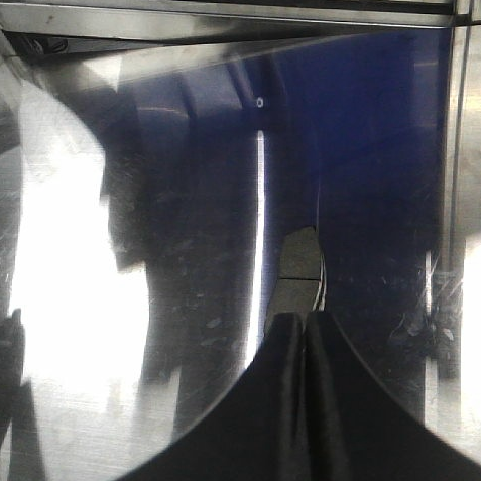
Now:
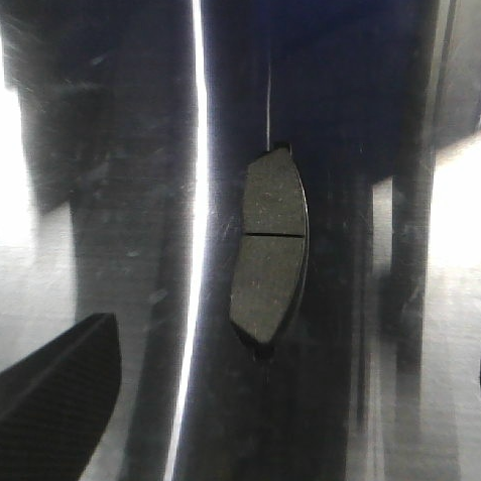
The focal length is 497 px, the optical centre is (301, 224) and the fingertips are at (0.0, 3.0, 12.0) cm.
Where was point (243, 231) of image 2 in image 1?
[278, 277]
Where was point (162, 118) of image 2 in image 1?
[231, 212]
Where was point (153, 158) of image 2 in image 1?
[222, 236]
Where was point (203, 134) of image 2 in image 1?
[261, 221]
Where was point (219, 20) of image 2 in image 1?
[275, 156]
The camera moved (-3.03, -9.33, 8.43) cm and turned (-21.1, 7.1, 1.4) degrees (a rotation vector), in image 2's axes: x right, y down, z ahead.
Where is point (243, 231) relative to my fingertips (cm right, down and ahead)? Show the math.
Match in image 1: (278, 277)
Lens distortion: small
With the camera's turn undone = (278, 277) rotated by (21.1, -7.1, -1.4) degrees = (212, 91)
Shift in y = 91 − 231 = -140 px
Pixels from centre = 91 − 224 = -133 px
Depth = (focal length × move down − pixels from centre × move ahead) ÷ shift = (497 × (-9.33) − (-133) × 8.43) ÷ (-140) = (-4637.01 − (-1121.19)) ÷ (-140) = -3515.82 ÷ (-140) = 25.1 cm
Right of the camera = (x − centre x) × depth ÷ focal length = (243 − 301) × 25.1 ÷ 497 = -2.9 cm
Down from the camera = (y − centre y) × depth ÷ focal length = (231 − 224) × 25.1 ÷ 497 = 0.4 cm
From the fingertips = (right, down, depth) − fingertips = (-2.9, 0.4, 25.1) − (0.0, 3.0, 12.0) = (-2.9, -2.6, 13.1) cm
If I closed now, would that point be between the fingertips? no
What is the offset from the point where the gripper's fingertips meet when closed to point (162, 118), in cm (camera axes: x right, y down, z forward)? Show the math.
Match in image 1: (231, 212)
Lens distortion: small
With the camera's turn undone = (231, 212) rotated by (21.1, -7.1, -1.4) degrees = (155, 18)
Shift in y = 18 − 118 = -100 px
Pixels from centre = 18 − 224 = -206 px
Depth = (focal length × move down − pixels from centre × move ahead) ÷ shift = (497 × (-9.33) − (-206) × 8.43) ÷ (-100) = (-4637.01 − (-1736.58)) ÷ (-100) = -2900.43 ÷ (-100) = 29.0 cm
Right of the camera = (x − centre x) × depth ÷ focal length = (162 − 301) × 29.0 ÷ 497 = -8.1 cm
Down from the camera = (y − centre y) × depth ÷ focal length = (118 − 224) × 29.0 ÷ 497 = -6.2 cm
From the fingertips = (right, down, depth) − fingertips = (-8.1, -6.2, 29.0) − (0.0, 3.0, 12.0) = (-8.1, -9.2, 17.0) cm
If I closed now, would that point be between the fingertips? no
